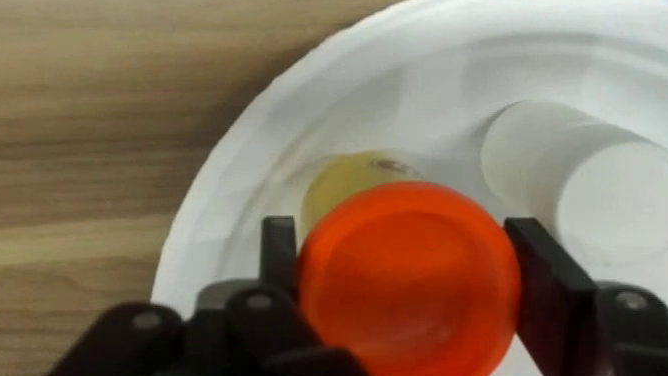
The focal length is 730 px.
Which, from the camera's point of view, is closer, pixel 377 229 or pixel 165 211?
pixel 377 229

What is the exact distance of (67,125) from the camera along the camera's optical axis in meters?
0.20

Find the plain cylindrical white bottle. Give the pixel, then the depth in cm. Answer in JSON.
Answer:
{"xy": [585, 183], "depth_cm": 17.2}

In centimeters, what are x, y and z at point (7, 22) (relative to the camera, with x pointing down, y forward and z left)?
(-4.6, 19.4, 9.0)

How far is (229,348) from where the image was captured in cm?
11.8

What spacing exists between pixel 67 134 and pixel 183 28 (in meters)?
0.05

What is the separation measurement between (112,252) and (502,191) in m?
0.12

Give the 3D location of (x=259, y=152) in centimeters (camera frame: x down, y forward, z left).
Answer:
(-1.0, 19.7, 2.0)

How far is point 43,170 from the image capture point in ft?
0.68

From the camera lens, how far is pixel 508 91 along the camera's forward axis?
212 mm

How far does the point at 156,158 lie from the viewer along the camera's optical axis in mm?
211

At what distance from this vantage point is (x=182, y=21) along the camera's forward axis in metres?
0.20

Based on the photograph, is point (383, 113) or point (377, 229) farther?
point (383, 113)

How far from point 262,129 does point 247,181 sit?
0.01 metres

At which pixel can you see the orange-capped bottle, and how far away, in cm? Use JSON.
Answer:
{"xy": [410, 298], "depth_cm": 16.5}

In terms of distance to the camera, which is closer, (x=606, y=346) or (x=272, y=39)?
(x=606, y=346)

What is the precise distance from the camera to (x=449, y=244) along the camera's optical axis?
16.3cm

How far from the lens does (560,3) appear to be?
7.58 inches

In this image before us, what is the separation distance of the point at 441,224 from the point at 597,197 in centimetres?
3.8
